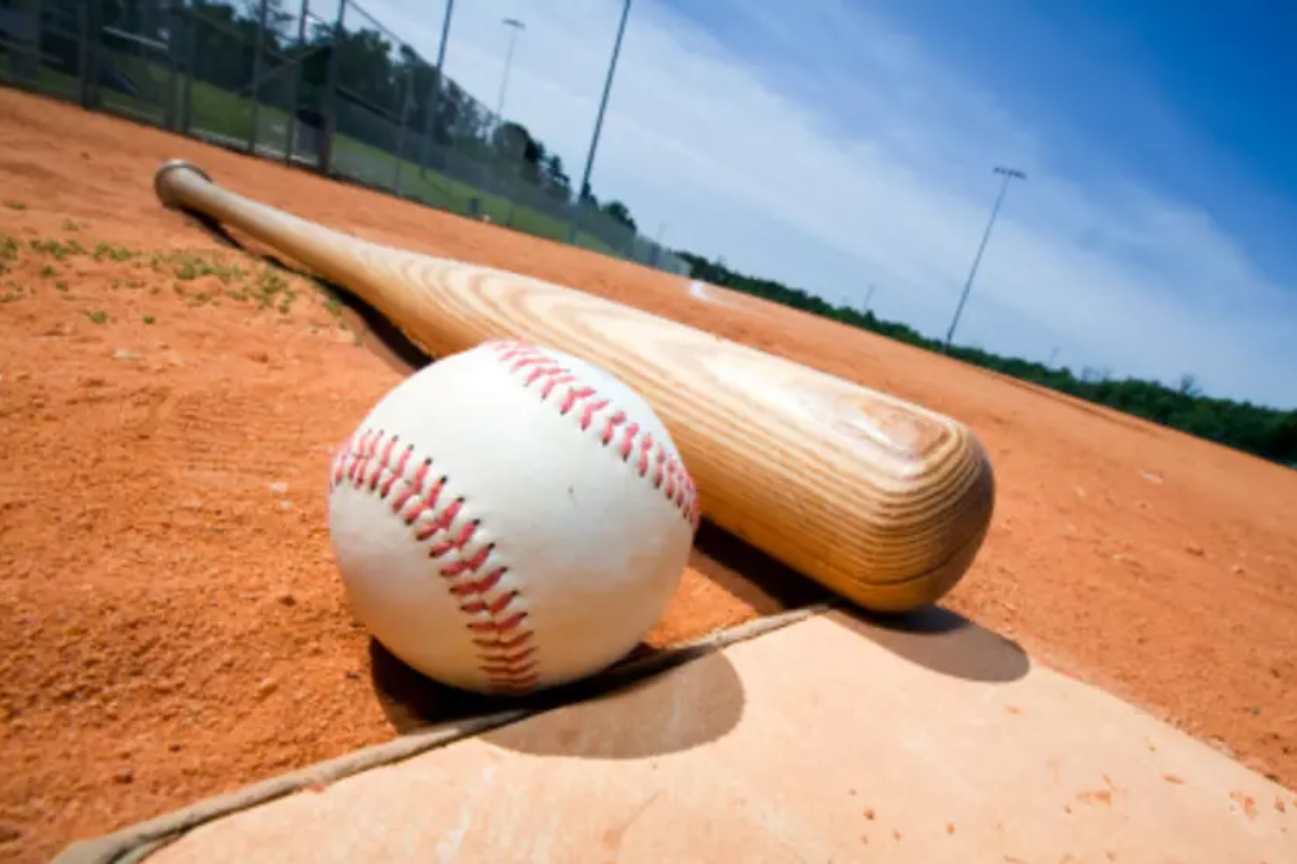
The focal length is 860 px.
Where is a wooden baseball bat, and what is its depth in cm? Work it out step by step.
Pixel: (713, 403)
Endpoints: (160, 167), (980, 540)
Apparent size = sqrt((980 - 160)^2 + (540 - 167)^2) = 901 px
Actual size ≈ 48.0 cm
Distance from the camera = focal length * actual size / apparent size = 860 * 48.0 / 901 = 45.8 cm
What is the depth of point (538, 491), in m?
0.292
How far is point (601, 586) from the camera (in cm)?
30.3
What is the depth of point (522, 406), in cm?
30.4
